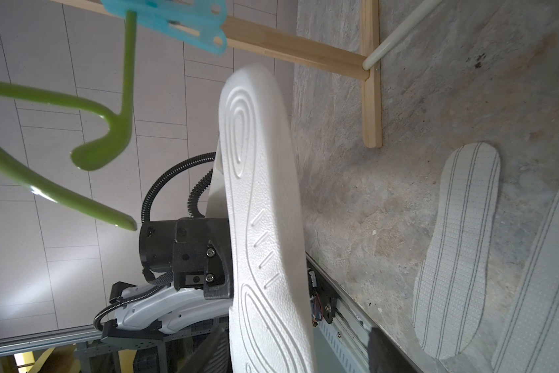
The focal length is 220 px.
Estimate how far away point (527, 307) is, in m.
0.183
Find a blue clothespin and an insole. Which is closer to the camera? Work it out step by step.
Blue clothespin: at (163, 13), depth ≈ 11.1 cm
Insole: at (450, 282), depth ≈ 24.1 cm
Compare the depths: 11.1 < 24.1
Answer: blue clothespin
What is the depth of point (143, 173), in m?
0.655
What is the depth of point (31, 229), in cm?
60.1
